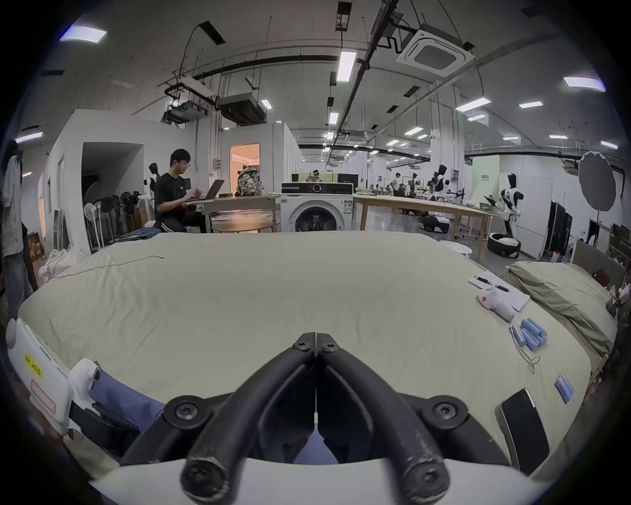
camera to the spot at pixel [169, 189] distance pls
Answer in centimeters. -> 141.3 cm.
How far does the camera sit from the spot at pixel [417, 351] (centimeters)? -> 26.1 cm.
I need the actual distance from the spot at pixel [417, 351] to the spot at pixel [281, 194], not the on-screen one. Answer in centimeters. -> 139.8 cm.
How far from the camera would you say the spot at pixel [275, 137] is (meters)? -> 5.430 m.
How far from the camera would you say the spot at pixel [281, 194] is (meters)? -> 1.428 m.
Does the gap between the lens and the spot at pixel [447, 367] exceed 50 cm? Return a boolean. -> False
